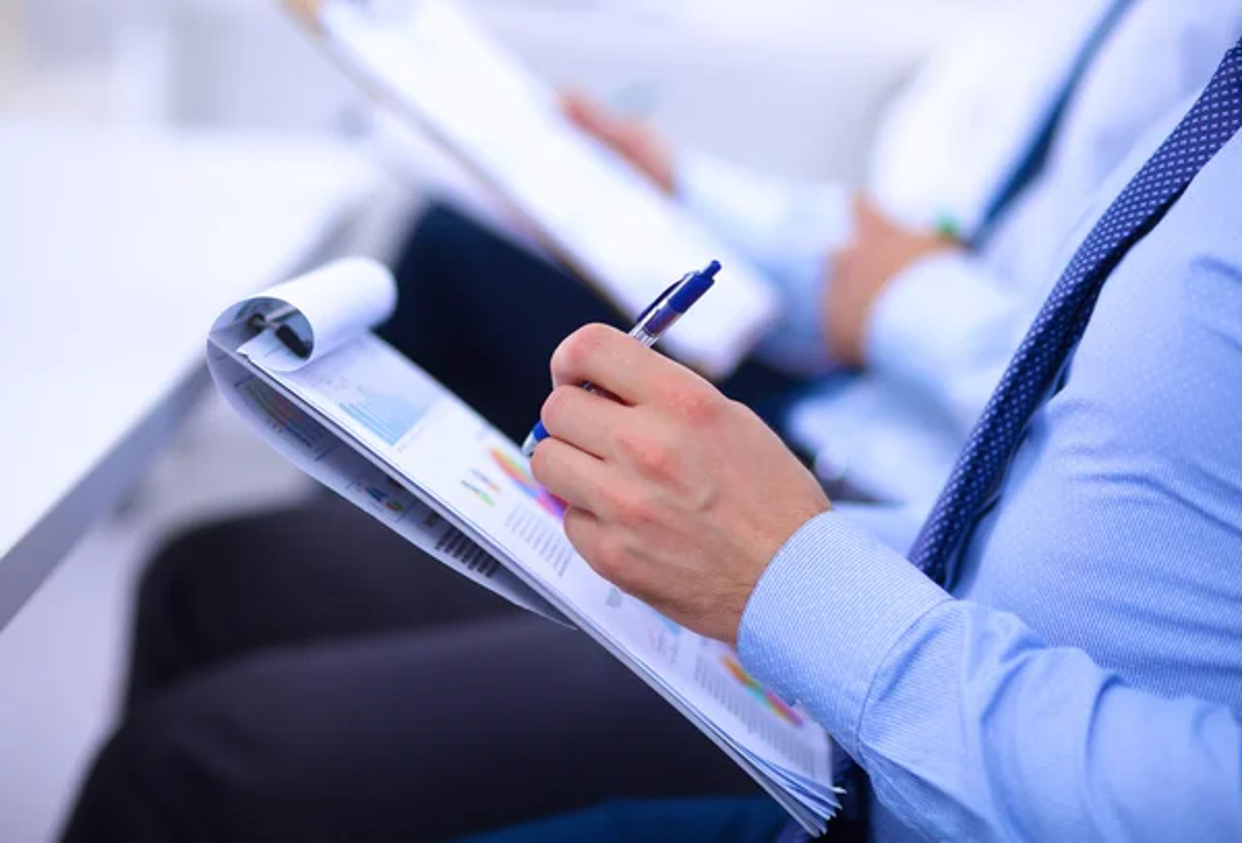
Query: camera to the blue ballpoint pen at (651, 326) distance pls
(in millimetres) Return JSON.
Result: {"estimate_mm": 710}
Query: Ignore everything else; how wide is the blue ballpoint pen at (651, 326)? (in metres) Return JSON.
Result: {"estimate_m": 0.013}
